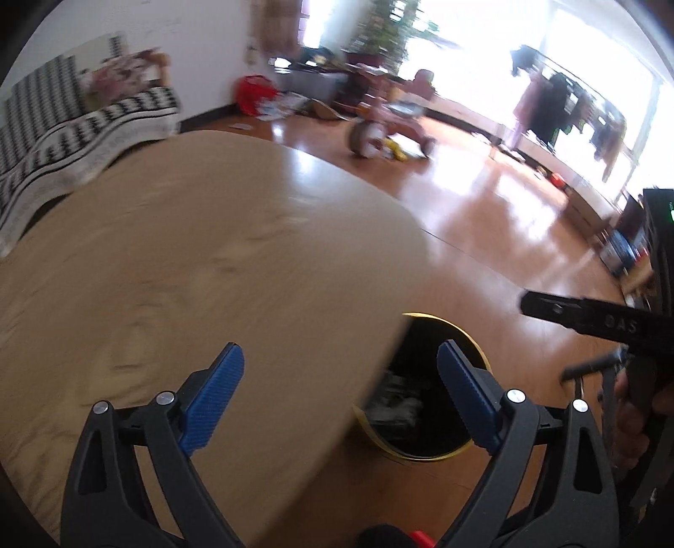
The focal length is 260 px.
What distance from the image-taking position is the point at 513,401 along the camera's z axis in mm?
61

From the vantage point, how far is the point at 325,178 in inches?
12.14

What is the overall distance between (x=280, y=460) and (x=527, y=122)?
2.48 m

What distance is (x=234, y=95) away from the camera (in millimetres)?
1613

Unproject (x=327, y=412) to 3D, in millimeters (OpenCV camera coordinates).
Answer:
(-7, 84, 140)

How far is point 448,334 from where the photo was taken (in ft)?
1.38

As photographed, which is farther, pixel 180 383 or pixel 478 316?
pixel 478 316

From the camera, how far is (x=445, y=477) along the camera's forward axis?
42.6 centimetres

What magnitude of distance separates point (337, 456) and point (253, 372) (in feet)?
1.48

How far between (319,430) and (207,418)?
84 mm

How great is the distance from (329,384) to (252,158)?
31.6cm

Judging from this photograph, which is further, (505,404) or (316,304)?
(316,304)

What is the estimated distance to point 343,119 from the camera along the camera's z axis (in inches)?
71.59

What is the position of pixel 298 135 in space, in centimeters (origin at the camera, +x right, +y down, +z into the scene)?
(-25.5, -88.5, 147.9)

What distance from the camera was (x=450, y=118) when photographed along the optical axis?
2387 millimetres

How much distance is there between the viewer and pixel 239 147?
0.35m

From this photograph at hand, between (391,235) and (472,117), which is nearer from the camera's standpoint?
(391,235)

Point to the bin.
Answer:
[429,453]
